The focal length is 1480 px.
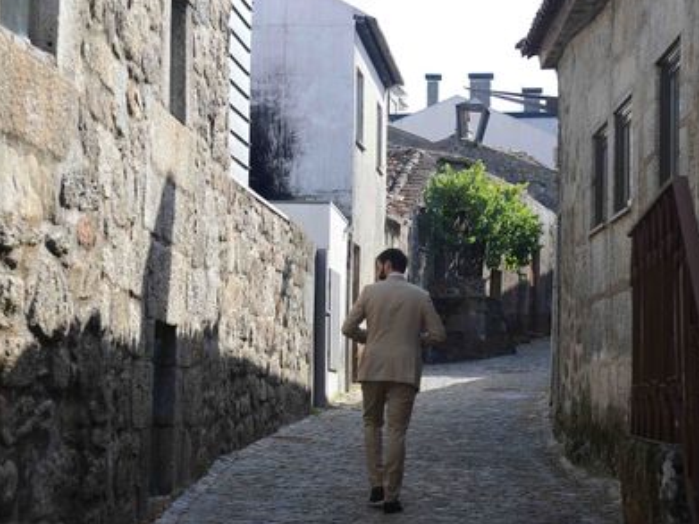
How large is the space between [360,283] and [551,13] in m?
10.1

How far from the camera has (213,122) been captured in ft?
33.3

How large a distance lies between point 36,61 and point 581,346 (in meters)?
7.38

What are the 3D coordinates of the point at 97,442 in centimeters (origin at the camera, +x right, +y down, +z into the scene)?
(-116, 83, 684)

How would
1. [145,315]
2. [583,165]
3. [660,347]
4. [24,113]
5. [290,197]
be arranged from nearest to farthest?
[660,347] < [24,113] < [145,315] < [583,165] < [290,197]

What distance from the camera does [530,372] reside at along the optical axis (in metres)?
24.2

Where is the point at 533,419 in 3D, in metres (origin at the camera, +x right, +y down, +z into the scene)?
(1.93, 1.65, 15.37)

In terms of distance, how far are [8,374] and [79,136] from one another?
128 centimetres

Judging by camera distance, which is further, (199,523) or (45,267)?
(199,523)

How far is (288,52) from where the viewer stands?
69.3 ft

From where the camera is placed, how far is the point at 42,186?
19.8 ft

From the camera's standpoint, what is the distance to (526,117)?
51573 millimetres

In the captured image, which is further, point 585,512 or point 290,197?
point 290,197

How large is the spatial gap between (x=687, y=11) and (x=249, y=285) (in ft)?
15.5

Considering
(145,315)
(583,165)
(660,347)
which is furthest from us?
(583,165)

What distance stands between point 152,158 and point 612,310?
4.25 meters

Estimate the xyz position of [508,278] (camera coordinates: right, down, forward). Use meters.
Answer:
(3.73, 0.38, 34.50)

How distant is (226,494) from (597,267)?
13.2 feet

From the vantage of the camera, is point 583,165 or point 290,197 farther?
point 290,197

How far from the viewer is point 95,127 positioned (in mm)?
6785

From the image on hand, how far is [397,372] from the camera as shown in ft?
28.3

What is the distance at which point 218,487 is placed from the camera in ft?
31.0

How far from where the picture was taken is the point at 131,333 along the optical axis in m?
7.57
